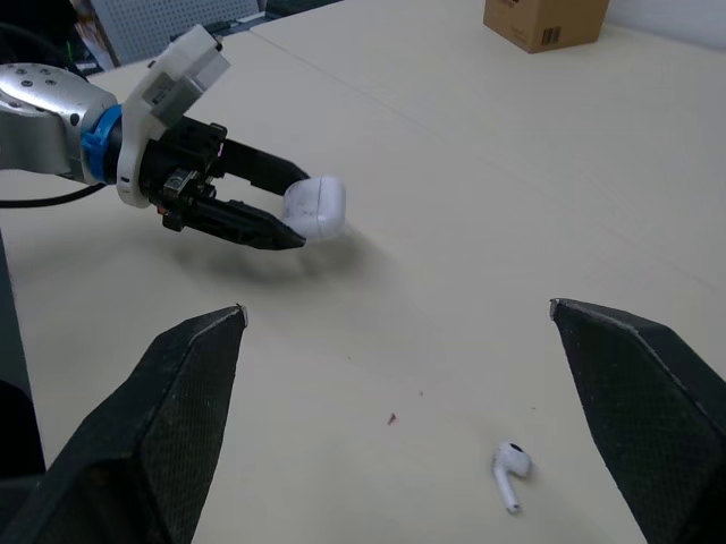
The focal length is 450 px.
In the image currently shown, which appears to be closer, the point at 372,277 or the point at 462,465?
the point at 462,465

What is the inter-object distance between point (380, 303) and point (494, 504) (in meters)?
0.14

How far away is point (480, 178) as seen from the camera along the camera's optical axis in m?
0.39

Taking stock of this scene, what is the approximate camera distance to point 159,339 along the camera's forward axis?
0.08 m

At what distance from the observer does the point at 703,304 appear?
28.6 cm

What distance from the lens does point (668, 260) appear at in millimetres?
316

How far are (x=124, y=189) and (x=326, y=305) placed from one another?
14.5 cm

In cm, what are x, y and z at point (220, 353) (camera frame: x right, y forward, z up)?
(-2.8, 8.7, -1.5)

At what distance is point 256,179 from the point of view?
0.32 meters

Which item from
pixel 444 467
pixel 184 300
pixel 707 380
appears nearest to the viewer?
pixel 707 380

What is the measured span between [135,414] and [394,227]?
0.30m

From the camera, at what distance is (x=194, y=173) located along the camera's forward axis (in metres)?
0.27

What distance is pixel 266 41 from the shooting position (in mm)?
646

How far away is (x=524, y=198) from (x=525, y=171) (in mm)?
42

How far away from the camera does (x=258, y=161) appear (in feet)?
1.04

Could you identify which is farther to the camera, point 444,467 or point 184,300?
point 184,300

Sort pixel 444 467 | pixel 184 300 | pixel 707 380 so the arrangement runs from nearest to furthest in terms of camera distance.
pixel 707 380 < pixel 444 467 < pixel 184 300

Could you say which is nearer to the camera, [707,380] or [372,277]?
[707,380]

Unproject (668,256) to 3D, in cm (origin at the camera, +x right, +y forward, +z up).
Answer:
(22.2, 31.9, 1.4)

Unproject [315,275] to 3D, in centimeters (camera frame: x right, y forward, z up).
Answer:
(-3.3, 31.6, 0.0)

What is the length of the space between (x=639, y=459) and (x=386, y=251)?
0.27m

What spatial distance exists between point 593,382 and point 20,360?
1.078 feet

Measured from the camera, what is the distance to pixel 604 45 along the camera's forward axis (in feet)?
1.95
